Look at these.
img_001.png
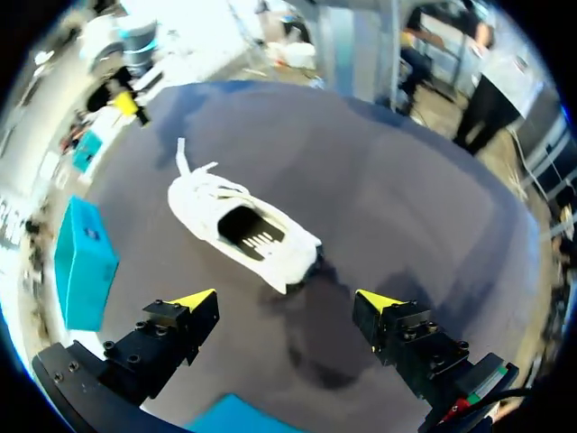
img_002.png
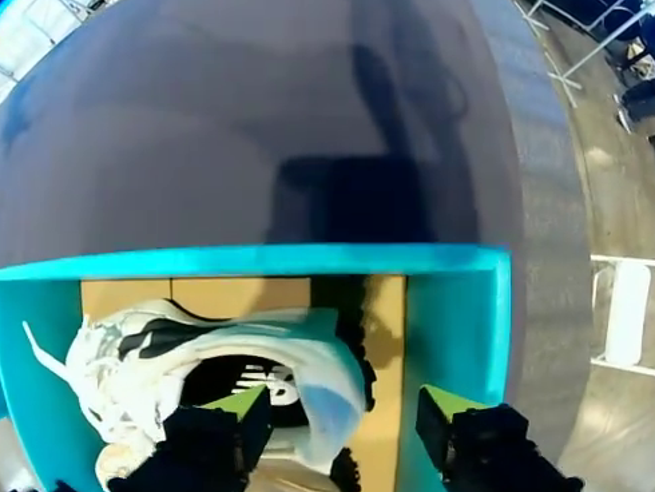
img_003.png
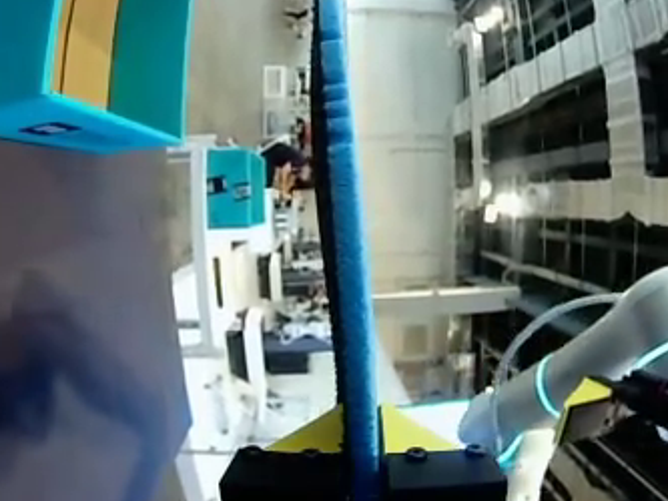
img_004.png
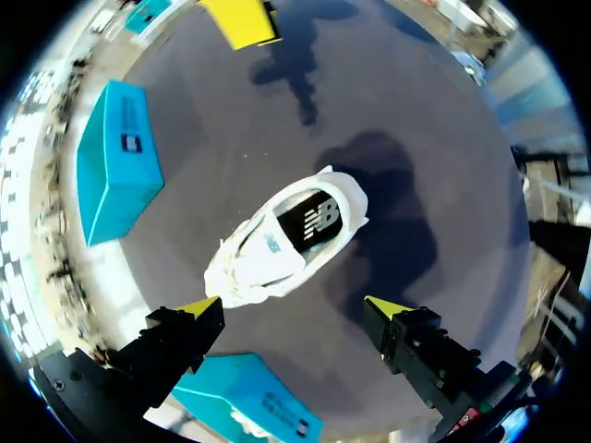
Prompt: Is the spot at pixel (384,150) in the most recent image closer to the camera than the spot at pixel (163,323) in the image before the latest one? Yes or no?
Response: Yes.

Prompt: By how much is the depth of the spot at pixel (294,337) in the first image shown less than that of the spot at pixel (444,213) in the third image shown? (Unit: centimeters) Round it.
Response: 787 cm.

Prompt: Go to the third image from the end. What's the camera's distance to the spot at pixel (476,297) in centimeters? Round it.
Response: 11 cm.

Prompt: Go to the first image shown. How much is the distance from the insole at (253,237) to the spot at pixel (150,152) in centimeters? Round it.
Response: 49 cm.

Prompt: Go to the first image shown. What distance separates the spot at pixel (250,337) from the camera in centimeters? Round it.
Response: 25 cm.

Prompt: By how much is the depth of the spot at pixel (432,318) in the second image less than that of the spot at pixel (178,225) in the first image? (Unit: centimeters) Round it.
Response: 17 cm.

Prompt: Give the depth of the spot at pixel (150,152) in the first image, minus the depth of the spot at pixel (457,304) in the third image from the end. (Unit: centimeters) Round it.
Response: 33 cm.

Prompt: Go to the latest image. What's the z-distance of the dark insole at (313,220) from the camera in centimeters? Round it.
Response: 24 cm.

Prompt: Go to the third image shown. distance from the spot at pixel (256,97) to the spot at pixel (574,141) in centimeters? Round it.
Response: 500 cm.

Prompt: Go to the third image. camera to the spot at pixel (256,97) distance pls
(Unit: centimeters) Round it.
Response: 619 cm.

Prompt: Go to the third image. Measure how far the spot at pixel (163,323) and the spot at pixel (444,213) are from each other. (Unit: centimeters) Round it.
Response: 773 cm.

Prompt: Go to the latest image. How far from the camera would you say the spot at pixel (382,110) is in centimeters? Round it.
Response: 23 cm.

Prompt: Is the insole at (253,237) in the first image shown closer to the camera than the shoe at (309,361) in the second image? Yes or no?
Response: No.

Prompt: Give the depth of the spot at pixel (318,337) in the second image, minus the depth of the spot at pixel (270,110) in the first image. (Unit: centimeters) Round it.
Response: -24 cm.

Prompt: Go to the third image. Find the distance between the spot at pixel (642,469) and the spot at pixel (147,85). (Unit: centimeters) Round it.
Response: 569 cm.

